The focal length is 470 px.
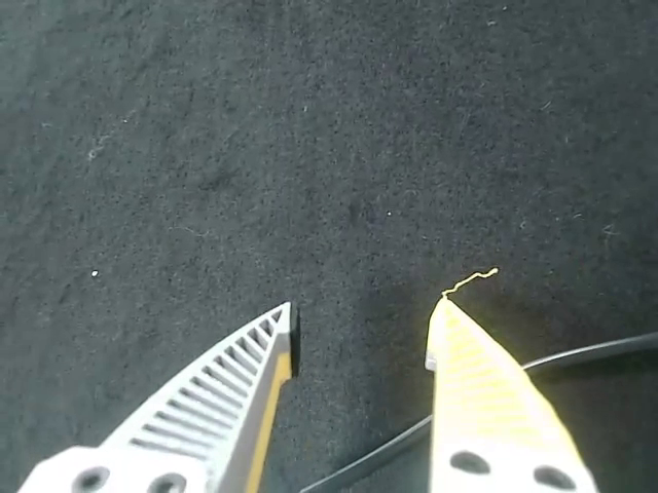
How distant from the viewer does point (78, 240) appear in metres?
0.192

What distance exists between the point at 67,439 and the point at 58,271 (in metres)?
0.065

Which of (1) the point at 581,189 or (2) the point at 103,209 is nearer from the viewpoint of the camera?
(1) the point at 581,189

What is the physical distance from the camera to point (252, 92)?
7.38 inches

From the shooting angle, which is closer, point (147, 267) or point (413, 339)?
point (413, 339)

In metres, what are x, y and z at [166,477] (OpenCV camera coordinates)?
(-0.023, 0.036, 0.072)

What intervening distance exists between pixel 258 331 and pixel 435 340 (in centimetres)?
4.3

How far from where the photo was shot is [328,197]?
171mm

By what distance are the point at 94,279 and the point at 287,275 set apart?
8.0 cm

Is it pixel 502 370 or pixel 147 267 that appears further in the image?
pixel 147 267

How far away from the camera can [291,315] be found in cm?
12.1

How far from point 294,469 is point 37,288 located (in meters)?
0.127

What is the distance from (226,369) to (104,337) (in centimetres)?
10.1

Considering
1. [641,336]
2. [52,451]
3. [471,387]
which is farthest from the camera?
[52,451]

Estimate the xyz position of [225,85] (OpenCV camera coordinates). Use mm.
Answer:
(-38, -63, 191)

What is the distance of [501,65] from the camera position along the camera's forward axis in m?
0.166

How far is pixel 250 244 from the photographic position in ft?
0.574

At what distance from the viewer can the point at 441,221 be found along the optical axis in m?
0.160

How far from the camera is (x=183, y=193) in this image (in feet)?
0.609

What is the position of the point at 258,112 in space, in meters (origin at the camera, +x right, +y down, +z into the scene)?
(-0.024, -0.051, 0.185)

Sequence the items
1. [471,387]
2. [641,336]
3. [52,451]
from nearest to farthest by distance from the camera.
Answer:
[471,387] < [641,336] < [52,451]

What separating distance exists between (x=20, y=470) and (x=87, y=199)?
0.108 metres

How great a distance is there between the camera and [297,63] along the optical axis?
0.185m
